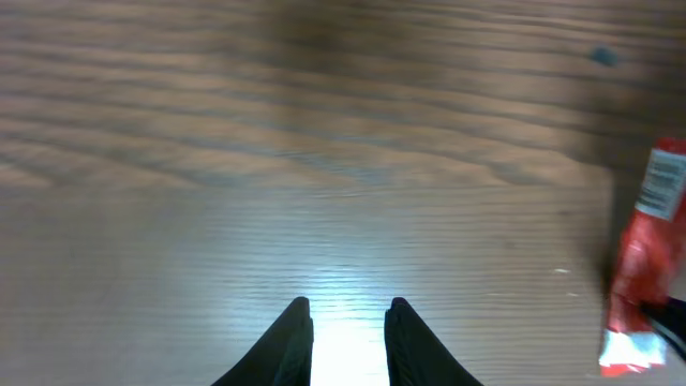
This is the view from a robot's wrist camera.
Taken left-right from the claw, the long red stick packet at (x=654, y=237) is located 17.0 centimetres right.
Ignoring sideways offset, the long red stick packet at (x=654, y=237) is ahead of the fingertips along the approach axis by 8.9 centimetres.
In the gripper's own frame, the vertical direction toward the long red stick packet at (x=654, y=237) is down.
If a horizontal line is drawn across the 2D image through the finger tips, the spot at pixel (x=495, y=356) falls below it.
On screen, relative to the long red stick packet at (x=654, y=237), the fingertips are lower.
